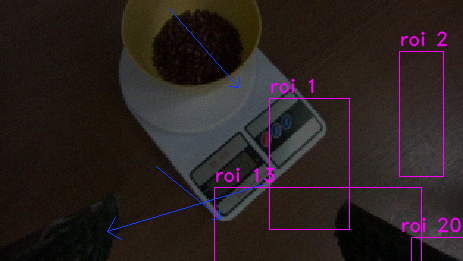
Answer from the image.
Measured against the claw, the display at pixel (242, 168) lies right.
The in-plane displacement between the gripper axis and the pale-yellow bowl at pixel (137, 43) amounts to 87 millimeters to the left and 49 millimeters up.
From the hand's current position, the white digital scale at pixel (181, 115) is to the left.
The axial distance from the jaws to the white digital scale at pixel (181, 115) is 146 millimeters.
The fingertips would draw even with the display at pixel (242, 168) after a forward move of 127 millimeters.
